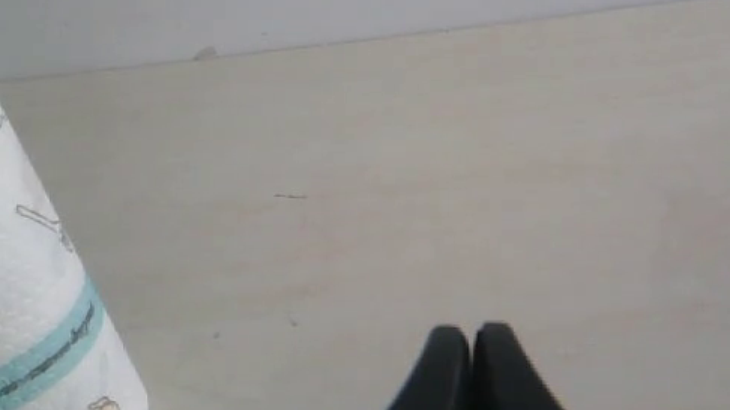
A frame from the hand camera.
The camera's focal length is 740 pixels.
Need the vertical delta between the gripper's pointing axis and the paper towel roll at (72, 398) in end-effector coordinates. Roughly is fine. The paper towel roll at (72, 398) is 4 in down.
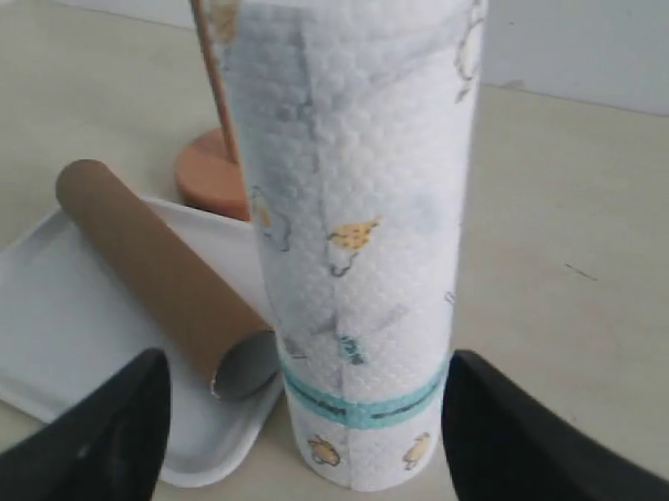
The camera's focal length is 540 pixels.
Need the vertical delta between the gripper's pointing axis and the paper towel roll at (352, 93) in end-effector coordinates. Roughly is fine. The paper towel roll at (352, 93) is 2 in up.
